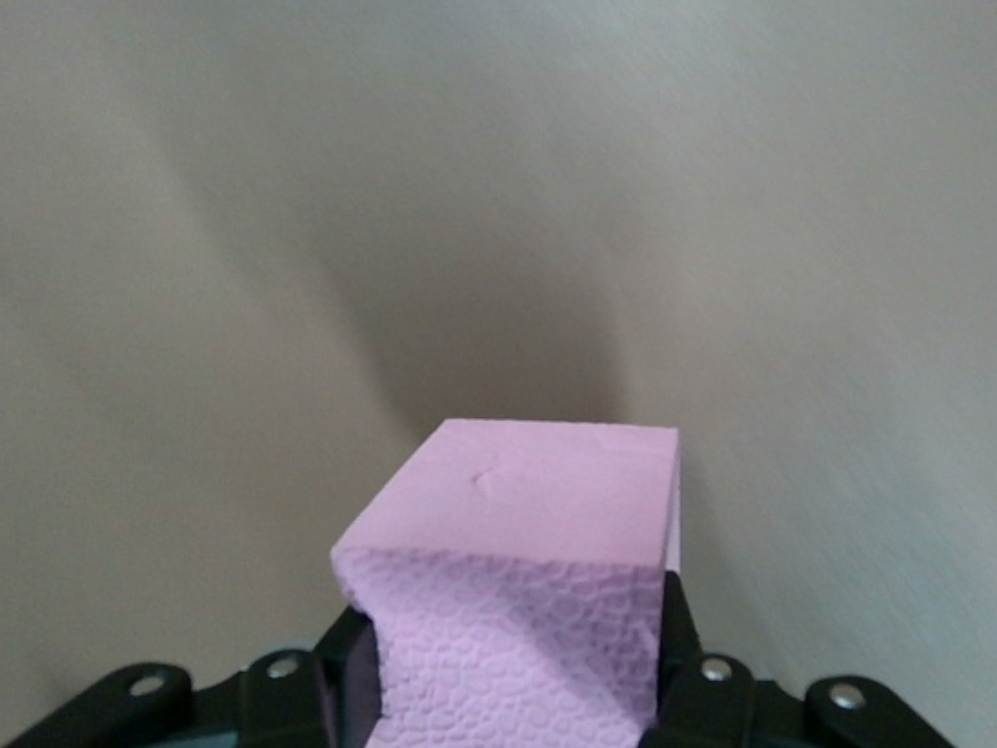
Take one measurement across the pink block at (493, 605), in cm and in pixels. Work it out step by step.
Actual span ~ 5.6 cm
Edge pixels: (353, 605), (661, 605)
Span in pixels = 661 - 353 = 308 px
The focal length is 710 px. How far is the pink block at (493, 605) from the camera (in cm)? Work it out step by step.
Distance from the camera = focal length * actual span / span in pixels = 710 * 5.6 / 308 = 12.9 cm
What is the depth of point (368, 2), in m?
0.206
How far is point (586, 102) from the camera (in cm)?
20.4
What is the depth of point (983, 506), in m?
0.214
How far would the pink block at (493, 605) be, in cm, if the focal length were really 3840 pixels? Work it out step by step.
Distance from the camera = focal length * actual span / span in pixels = 3840 * 5.6 / 308 = 69.8 cm
